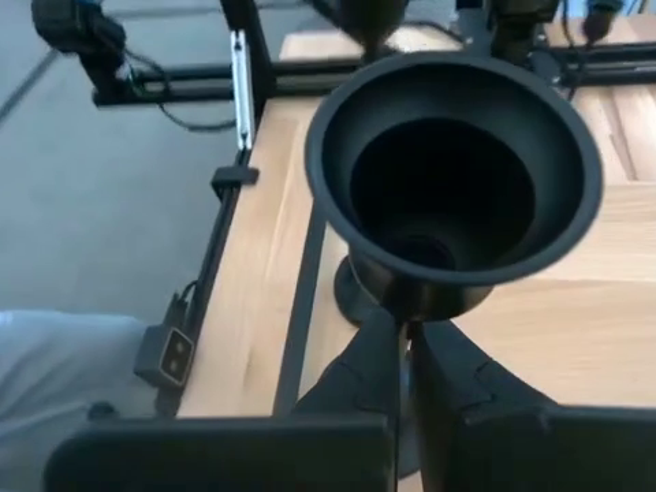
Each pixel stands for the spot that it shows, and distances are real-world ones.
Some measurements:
Going straight from the point at (70, 283) to the point at (238, 362) covers 126 cm.
The camera is separated from the point at (238, 362) by 43 cm.
Of the point at (48, 384) and the point at (133, 304), nearest the camera position is the point at (48, 384).
Relative to the point at (577, 228), the point at (622, 401) is further back by 17 cm.
From the viewpoint of this photo, the point at (70, 283) is 146 cm away.
